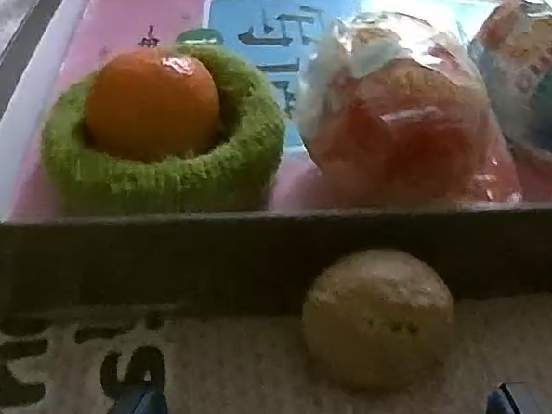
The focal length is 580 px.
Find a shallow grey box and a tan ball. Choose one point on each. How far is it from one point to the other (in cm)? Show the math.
Shallow grey box: pixel (119, 246), depth ≈ 12.1 cm
Tan ball: pixel (376, 320), depth ≈ 11.7 cm
Difference in the image plane ≈ 5.8 cm
Depth difference = 12.1 - 11.7 = 0.4 cm
Total distance = sqrt(difference in the image plane^2 + depth difference^2) = sqrt(5.8^2 + 0.4^2) = 5.8 cm
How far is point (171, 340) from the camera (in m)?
0.14
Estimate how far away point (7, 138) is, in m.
0.16
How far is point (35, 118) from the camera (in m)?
0.18
